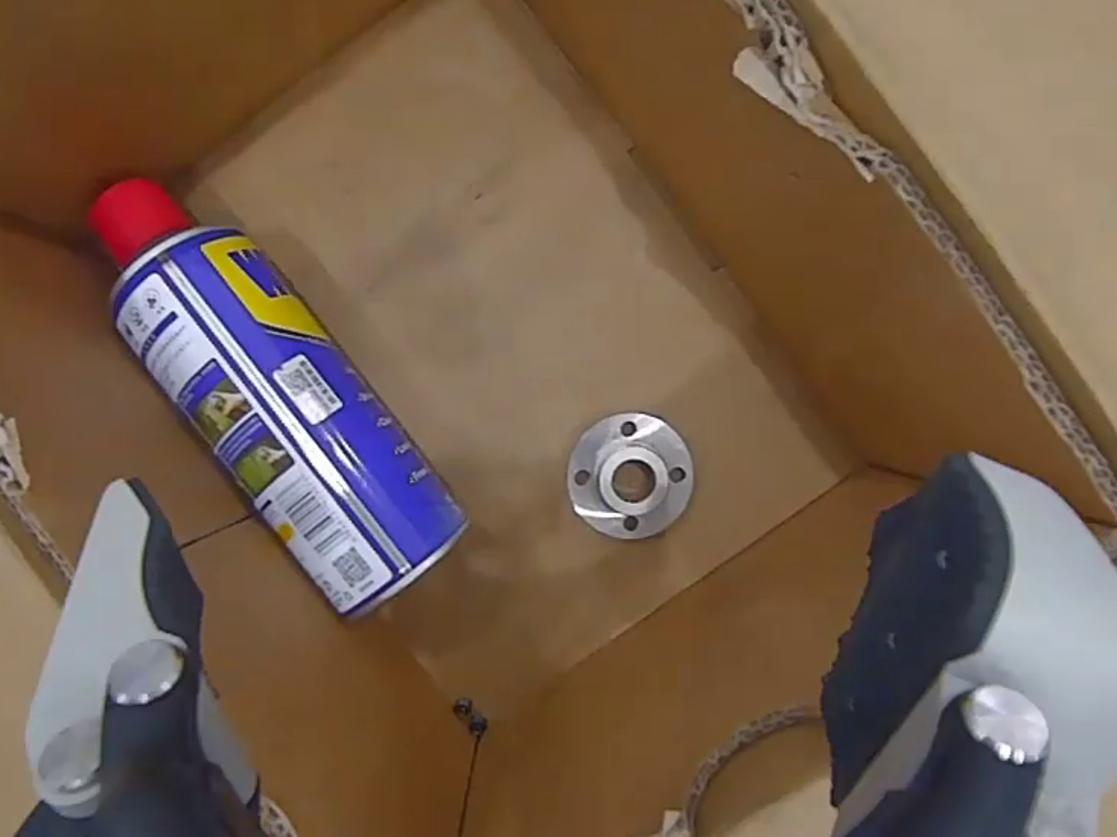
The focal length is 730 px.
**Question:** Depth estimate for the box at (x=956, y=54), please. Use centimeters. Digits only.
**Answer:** 15.7

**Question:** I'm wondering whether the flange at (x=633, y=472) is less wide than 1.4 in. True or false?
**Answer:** false

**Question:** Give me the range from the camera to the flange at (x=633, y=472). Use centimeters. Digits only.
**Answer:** 32.8

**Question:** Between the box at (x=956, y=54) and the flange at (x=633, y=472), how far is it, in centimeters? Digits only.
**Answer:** 20.5

